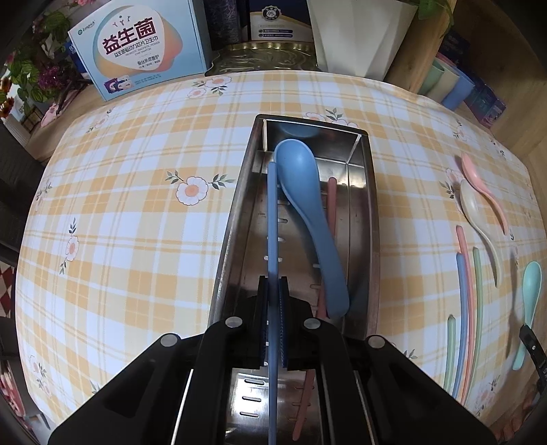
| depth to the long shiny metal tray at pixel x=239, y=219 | 5.0 inches |
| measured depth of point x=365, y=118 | 8.6 inches |
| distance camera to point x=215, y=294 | 4.3 inches |
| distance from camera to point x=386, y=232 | 6.5 inches |
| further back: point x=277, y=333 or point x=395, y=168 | point x=395, y=168 |
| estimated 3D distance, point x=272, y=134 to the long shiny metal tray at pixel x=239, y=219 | 3.6 inches |
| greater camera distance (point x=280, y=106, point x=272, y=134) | point x=280, y=106 |
